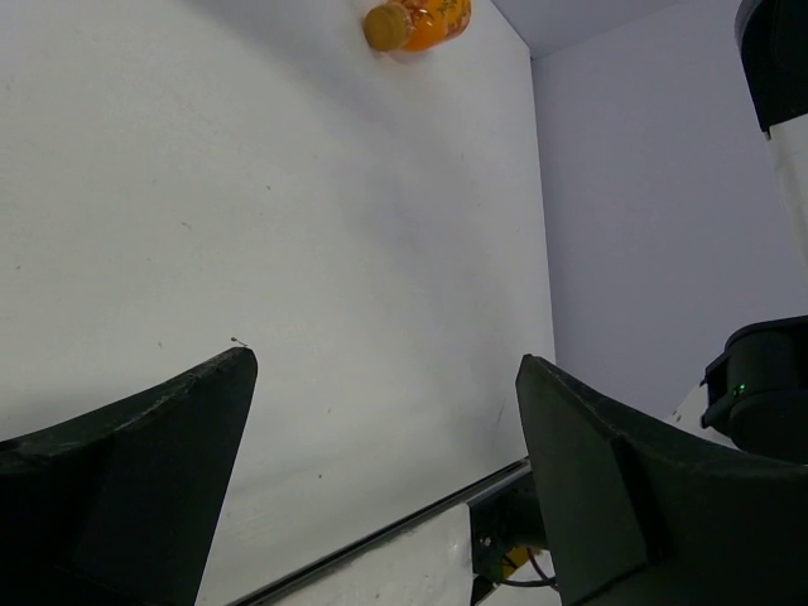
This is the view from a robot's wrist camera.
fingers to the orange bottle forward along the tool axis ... 43.9 cm
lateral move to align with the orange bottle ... 1.1 cm to the right
